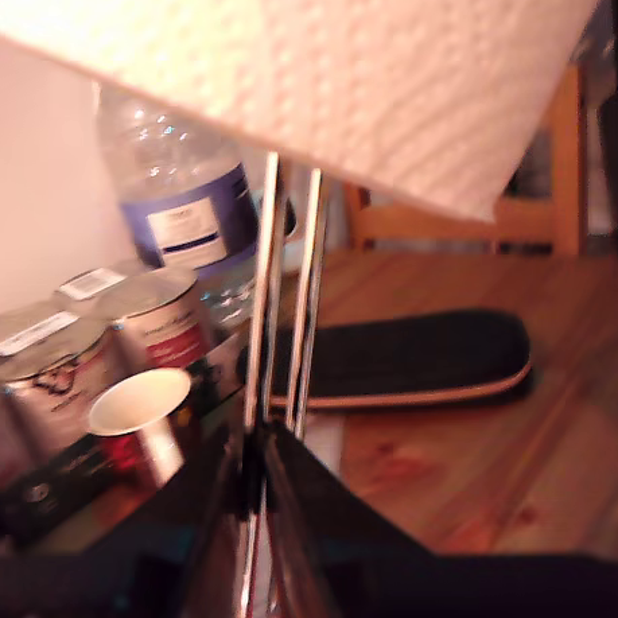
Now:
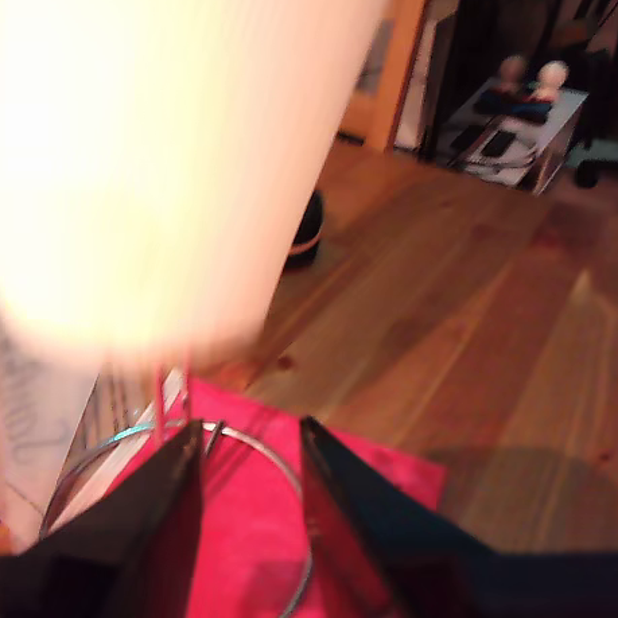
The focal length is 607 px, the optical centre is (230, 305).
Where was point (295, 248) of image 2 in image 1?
[505, 382]
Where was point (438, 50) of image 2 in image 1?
[608, 134]
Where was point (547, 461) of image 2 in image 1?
out of view
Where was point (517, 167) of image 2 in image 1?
out of view
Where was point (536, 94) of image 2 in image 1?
out of view
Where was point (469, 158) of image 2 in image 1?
out of view
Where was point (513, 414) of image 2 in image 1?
out of view
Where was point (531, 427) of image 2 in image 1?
out of view
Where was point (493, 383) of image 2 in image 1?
out of view
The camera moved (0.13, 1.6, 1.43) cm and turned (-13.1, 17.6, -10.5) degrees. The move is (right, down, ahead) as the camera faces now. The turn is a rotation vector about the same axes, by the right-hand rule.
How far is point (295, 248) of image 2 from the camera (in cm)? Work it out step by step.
In image 1: (505, 382)
Lens distortion: small
Corrected for the turn = (505, 382) rotated by (13.1, -17.6, 10.5) degrees = (297, 270)
Shift in y = 270 - 248 = 22 px
Pixels from centre = 270 - 305 = -35 px
Depth = (focal length × move down - pixels from centre × move ahead) / shift = (607 × 1.6 - (-35) × 1.43) / 22 = (971.2 - (-50.05)) / 22 = 1021.25 / 22 = 46.4 cm
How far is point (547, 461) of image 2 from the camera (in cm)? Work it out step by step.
In image 1: out of view, so can't triangulate
Depth by eye ≈ 34.3 cm
